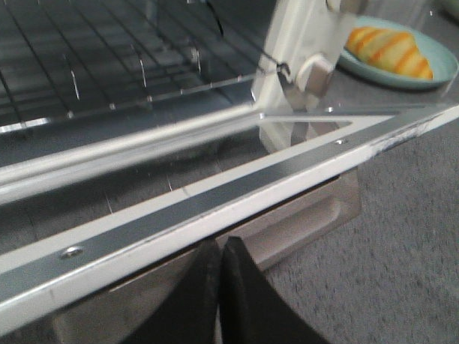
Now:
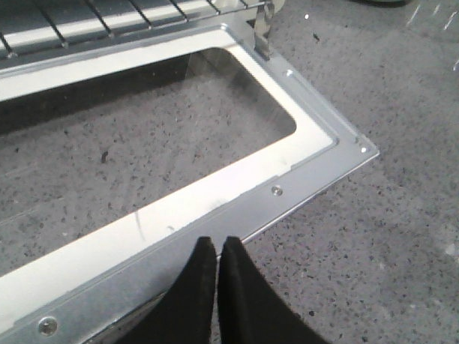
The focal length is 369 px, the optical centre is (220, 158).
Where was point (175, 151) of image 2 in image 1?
hidden
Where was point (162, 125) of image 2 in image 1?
hidden
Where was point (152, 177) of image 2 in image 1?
hidden
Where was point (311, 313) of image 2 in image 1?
out of view
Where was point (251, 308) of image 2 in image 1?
on the gripper
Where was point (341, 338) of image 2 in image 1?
out of view
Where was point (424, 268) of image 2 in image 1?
out of view
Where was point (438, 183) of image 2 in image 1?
out of view
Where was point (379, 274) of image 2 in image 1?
out of view
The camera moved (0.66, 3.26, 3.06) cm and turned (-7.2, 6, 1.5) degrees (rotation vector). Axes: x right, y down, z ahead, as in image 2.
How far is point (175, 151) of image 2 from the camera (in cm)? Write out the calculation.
Same point in image 1: hidden, so can't triangulate
Estimated depth ≈ 23.8 cm
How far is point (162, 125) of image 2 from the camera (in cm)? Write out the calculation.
Same point in image 1: hidden, so can't triangulate
Estimated depth ≈ 25.0 cm
